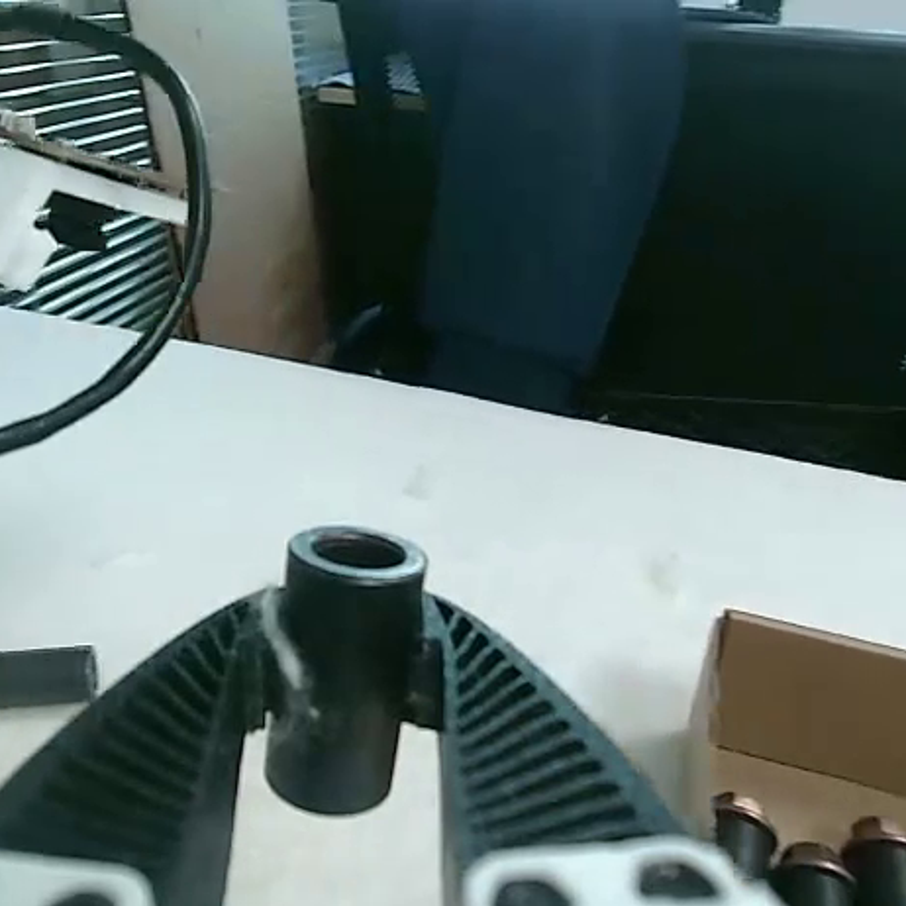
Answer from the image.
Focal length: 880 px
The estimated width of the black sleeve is 2.1 centimeters.
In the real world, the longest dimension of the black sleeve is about 4.2 centimeters.
